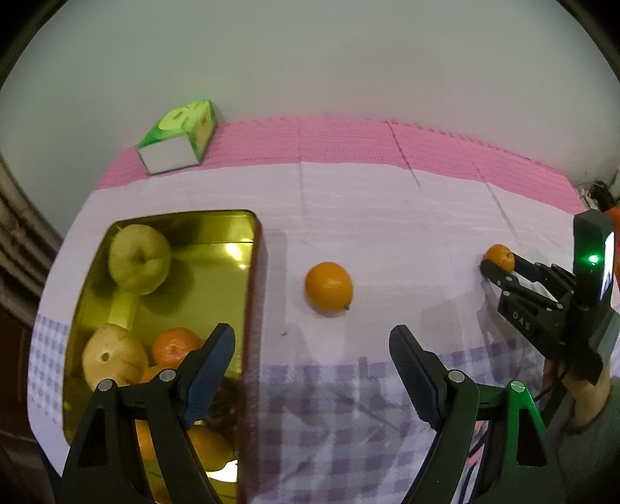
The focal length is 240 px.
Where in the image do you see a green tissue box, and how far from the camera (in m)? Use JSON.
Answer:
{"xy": [179, 138], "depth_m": 0.259}

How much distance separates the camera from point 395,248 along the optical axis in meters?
0.23

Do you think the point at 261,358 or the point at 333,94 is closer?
the point at 261,358

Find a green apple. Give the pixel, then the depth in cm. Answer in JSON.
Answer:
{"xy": [140, 259], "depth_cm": 16.6}

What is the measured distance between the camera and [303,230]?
9.30 inches

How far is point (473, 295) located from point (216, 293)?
0.25 metres

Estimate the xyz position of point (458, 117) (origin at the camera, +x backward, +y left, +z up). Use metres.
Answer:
(-0.335, -0.288, 0.282)

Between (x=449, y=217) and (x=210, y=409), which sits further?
(x=449, y=217)

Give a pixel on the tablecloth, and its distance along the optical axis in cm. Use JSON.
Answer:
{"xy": [388, 217], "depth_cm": 24.7}

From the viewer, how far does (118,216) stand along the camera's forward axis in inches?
10.03

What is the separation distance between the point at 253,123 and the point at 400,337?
40.9 cm

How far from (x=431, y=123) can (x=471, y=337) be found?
39.0cm

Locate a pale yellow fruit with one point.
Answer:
(112, 359)

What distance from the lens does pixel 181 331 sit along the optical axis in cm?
15.2

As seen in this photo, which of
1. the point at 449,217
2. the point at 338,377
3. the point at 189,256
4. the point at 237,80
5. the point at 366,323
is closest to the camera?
the point at 338,377

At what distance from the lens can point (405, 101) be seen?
0.33 metres

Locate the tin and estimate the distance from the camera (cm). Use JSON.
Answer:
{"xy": [252, 295], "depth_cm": 15.1}

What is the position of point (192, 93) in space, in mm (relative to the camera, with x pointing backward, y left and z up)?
(-301, 209, 297)

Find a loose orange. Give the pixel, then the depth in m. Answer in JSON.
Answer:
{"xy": [328, 286], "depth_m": 0.172}

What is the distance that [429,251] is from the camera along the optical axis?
0.23 m

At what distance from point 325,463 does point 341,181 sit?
287 mm

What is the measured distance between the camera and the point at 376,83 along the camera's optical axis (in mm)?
306

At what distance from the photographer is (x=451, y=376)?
6.9cm
